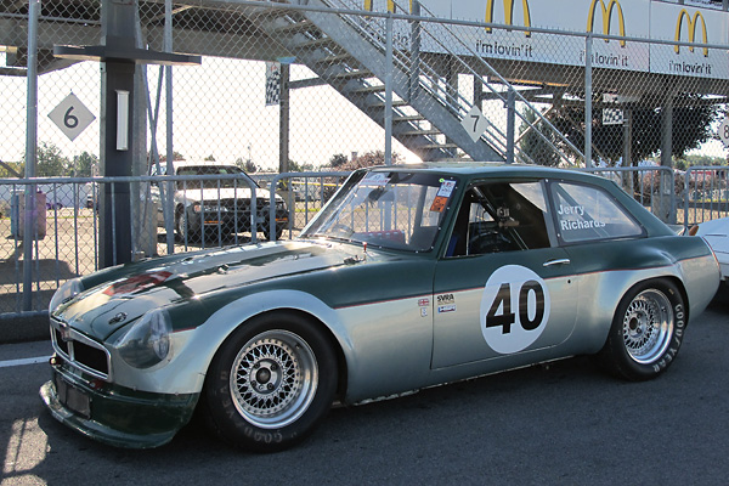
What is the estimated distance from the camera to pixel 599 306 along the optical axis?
442 centimetres

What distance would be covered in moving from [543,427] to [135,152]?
657 centimetres

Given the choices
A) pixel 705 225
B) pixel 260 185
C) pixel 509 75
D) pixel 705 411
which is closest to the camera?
pixel 705 411

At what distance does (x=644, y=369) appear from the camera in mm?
4578

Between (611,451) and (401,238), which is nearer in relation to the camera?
(611,451)

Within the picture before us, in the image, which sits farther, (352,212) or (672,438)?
(352,212)

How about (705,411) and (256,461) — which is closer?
(256,461)

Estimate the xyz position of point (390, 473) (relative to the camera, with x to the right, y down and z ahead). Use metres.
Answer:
(0.12, 1.03, 3.23)

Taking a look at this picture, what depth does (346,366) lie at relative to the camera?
3578 mm

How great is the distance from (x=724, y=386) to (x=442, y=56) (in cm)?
1059

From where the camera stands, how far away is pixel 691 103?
21.2m

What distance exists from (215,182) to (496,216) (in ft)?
11.1

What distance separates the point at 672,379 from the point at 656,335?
29 centimetres

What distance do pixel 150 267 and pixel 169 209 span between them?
268cm

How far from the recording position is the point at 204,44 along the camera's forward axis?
14.5m

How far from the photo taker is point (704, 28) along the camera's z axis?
19.2 meters

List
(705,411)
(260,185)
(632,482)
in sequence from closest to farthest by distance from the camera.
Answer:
(632,482)
(705,411)
(260,185)

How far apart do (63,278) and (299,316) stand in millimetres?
4510

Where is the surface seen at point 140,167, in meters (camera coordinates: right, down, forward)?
(-2.76, -0.93, 8.88)

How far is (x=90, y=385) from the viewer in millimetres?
3350

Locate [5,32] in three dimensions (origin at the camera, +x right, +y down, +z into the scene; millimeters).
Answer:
(-6841, -4017, 13750)

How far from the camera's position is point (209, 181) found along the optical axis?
6.83m

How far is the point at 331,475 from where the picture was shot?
3.21 m
